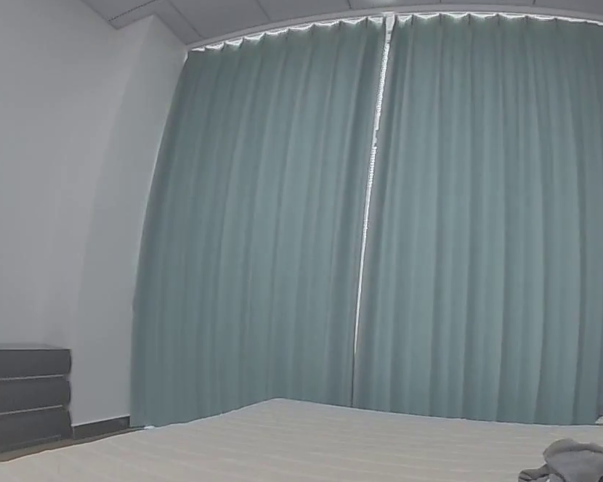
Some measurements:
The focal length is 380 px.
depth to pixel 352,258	208.1cm
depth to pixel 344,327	200.1cm
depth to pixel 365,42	244.9cm
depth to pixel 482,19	218.1cm
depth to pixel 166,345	246.7cm
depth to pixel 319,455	87.3cm
